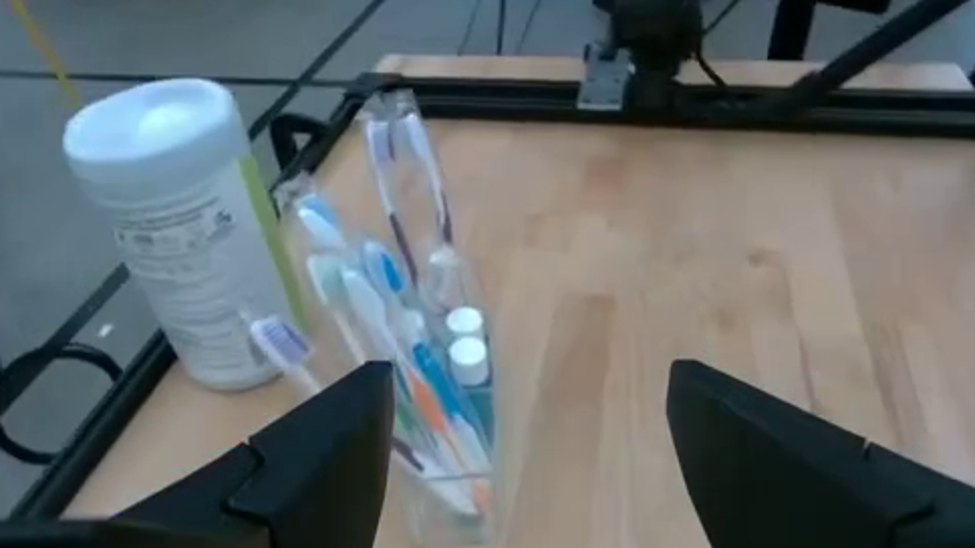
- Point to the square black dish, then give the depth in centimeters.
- not found
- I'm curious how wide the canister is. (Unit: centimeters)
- 9.0cm
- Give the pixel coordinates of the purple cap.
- no purple cap in this image
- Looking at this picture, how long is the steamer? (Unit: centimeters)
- not in this picture
